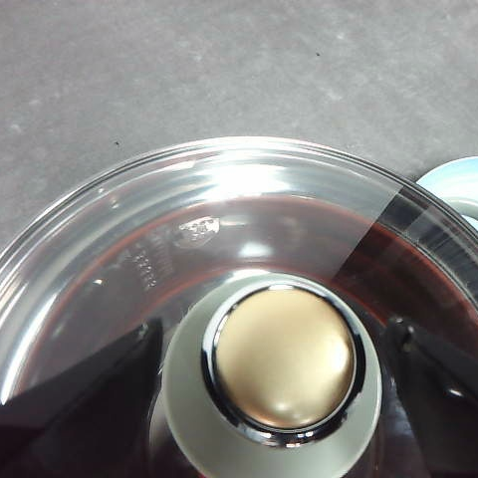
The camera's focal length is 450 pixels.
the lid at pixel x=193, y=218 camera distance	23.1 centimeters
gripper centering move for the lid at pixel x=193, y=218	Left 4.2 centimeters; up 0.1 centimeters
